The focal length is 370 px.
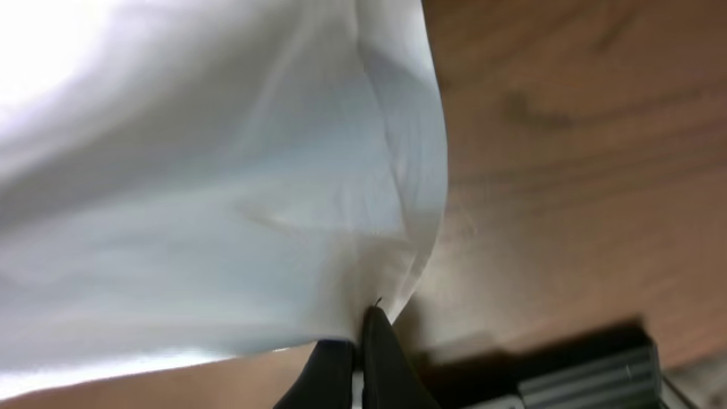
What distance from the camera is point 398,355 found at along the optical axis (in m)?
0.069

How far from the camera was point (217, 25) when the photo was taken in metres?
0.179

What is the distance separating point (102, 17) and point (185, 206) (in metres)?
0.102

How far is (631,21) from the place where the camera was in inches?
7.44

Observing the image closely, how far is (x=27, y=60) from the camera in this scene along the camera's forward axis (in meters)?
0.180

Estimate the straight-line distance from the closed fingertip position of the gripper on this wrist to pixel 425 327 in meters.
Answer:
0.189

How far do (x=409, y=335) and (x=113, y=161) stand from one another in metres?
0.223

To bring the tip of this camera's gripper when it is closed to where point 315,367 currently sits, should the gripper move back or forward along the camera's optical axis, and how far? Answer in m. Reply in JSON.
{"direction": "back", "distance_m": 0.030}

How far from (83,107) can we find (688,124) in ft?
1.106

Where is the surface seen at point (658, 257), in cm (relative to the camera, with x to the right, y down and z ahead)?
(20.4, 3.7, 25.0)

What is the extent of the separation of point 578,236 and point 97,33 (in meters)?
0.298

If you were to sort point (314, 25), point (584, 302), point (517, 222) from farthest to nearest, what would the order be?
point (584, 302) > point (517, 222) > point (314, 25)

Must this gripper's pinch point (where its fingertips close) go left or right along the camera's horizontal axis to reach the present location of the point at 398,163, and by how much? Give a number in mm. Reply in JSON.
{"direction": "right", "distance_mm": 22}

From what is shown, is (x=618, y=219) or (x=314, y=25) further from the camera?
(x=618, y=219)

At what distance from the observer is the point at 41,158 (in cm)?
20.2

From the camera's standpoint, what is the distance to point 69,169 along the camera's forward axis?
20.6 centimetres

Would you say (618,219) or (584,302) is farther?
(584,302)

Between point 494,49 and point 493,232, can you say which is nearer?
point 494,49

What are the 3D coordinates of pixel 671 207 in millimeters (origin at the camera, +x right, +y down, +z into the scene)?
(200, 3, 234)

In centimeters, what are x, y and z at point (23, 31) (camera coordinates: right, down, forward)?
(-16.0, -8.2, 17.4)

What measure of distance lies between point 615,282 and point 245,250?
0.827 feet

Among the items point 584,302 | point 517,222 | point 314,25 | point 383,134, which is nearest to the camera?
point 314,25

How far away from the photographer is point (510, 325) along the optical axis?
271mm

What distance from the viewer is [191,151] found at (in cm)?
20.5

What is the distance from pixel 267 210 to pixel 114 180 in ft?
0.291

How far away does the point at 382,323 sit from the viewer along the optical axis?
0.082 m

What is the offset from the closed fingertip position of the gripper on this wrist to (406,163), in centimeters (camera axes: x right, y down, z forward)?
(2.7, -5.8, 11.9)
